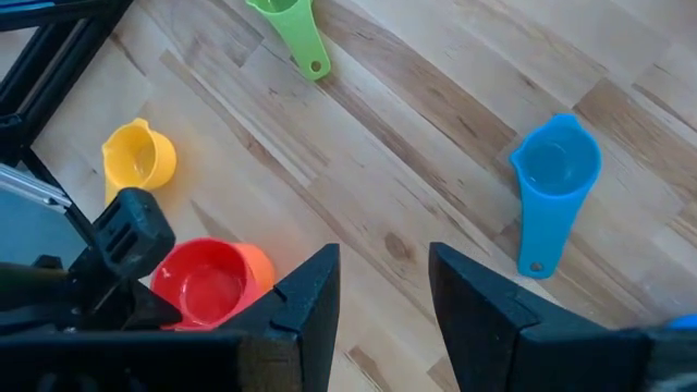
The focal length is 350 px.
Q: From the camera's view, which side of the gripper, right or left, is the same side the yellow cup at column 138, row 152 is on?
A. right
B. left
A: B.
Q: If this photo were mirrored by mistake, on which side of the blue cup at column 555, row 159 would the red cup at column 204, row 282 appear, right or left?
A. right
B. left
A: A.
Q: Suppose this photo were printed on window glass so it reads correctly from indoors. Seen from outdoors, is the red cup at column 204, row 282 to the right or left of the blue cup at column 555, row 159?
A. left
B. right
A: B.
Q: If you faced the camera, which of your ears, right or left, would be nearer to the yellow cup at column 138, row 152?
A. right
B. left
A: A.
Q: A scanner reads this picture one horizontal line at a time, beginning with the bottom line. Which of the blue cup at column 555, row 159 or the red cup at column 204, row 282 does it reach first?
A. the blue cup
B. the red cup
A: B.
